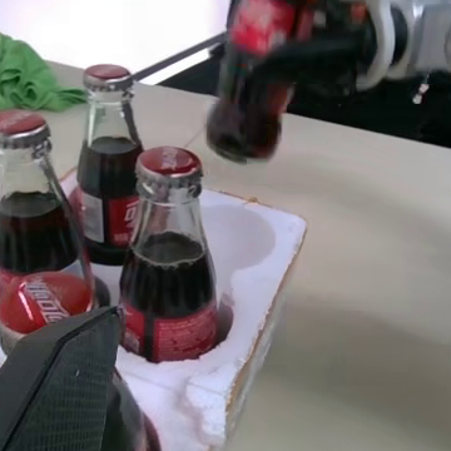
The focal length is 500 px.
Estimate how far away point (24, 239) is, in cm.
24.7
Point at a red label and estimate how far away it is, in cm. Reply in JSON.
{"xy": [187, 337], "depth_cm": 24.7}
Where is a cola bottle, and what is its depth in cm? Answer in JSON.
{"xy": [167, 272], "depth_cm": 23.0}
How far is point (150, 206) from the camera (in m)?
0.220
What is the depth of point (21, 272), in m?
0.254
